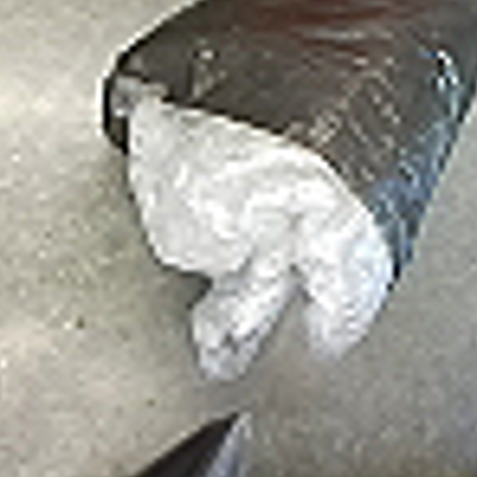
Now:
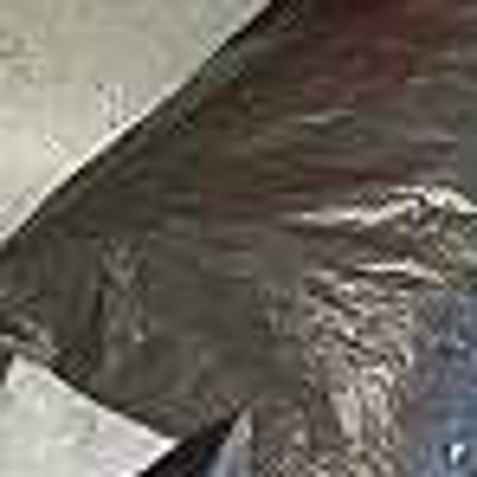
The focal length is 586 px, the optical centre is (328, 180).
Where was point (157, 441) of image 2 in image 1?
[225, 118]
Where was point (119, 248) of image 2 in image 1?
[207, 39]
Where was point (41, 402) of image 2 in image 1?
[163, 110]
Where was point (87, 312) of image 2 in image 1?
[189, 68]
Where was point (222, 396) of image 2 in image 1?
[257, 101]
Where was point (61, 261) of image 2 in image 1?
[175, 45]
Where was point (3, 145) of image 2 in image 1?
[109, 19]
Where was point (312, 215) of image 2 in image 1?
[309, 32]
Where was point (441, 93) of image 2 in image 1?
out of view
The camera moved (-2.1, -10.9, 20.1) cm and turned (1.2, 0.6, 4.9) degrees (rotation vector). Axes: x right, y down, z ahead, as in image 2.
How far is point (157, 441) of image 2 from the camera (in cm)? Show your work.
Same point in image 1: (225, 118)
Lens distortion: small
Without the rotation = (225, 118) rotated by (-1.2, -0.6, -4.9) degrees = (214, 140)
Disparity in y = 140 - 441 = -301 px
Pixels from centre = 140 - 180 = -40 px
Depth = (focal length * move down - pixels from centre * move ahead) / disparity = (586 * (-10.9) - (-40) * 20.1) / (-301) = (-6387.4 - (-804)) / (-301) = -5583.4 / (-301) = 18.5 cm
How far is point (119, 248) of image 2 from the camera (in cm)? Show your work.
Same point in image 1: (207, 39)
Lens distortion: small
Without the rotation = (207, 39) rotated by (-1.2, -0.6, -4.9) degrees = (190, 63)
Disparity in y = 63 - 248 = -185 px
Pixels from centre = 63 - 180 = -117 px
Depth = (focal length * move down - pixels from centre * move ahead) / disparity = (586 * (-10.9) - (-117) * 20.1) / (-185) = (-6387.4 - (-2351.7)) / (-185) = -4035.7 / (-185) = 21.8 cm
